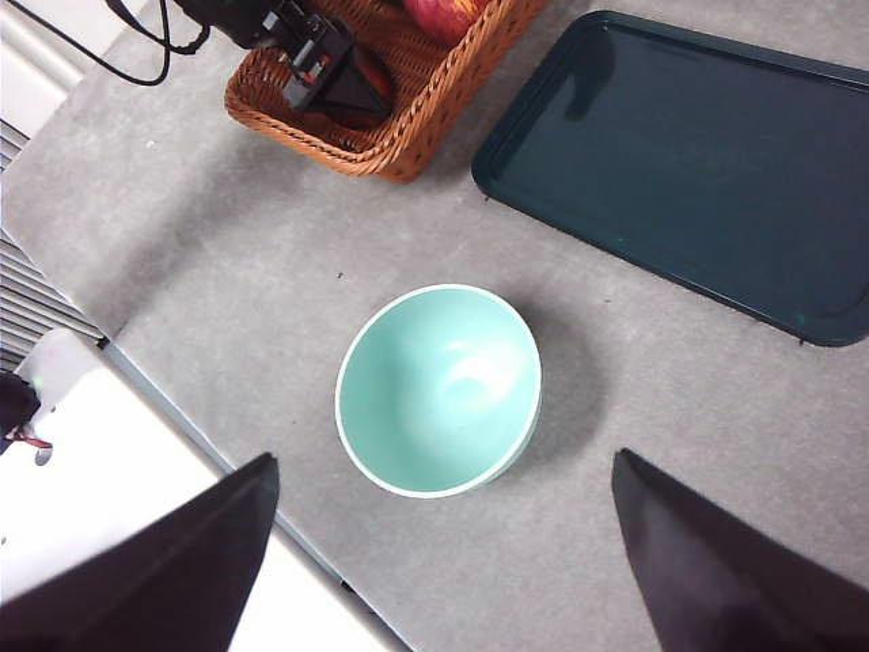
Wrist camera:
> Relative to the hand, does the tray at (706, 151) fall on the left or right?
(A) right (B) left
(A) right
> What is the current distance between the fingertips and the bowl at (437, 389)?
(A) 119.4 centimeters (B) 56.2 centimeters (C) 26.5 centimeters
(C) 26.5 centimeters
> find the forward offset of the tray from the fingertips along the tool axis
(A) 19.3 centimeters (B) 28.7 centimeters (C) 13.0 centimeters (D) 8.8 centimeters
(B) 28.7 centimeters
> In the tool frame, what's the up-or-down component of the offset to the tray from the tool axis?
(A) up 3.4 centimeters (B) down 3.4 centimeters
(A) up 3.4 centimeters
